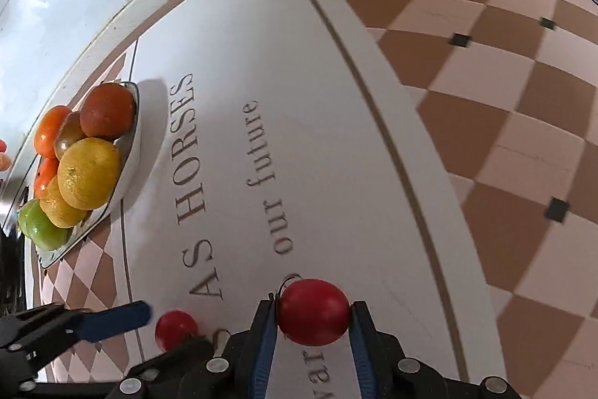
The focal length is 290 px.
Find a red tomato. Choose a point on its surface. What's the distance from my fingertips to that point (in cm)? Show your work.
Where the fingertips would meet: at (314, 315), depth ≈ 12.9 cm
Red tomato: at (313, 312), depth ≈ 11.0 cm
Ahead = object depth - fingertip depth = 11.0 - 12.9 = -1.9 cm
Right of the fingertips ≈ -0.1 cm
Down from the fingertips ≈ -0.7 cm
Total distance = √(ahead² + right² + down²) = √((-1.9)² + (-0.1)² + (-0.7)²) = 2.0 cm
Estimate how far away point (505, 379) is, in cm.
11.2
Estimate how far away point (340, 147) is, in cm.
16.1
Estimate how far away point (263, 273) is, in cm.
16.7
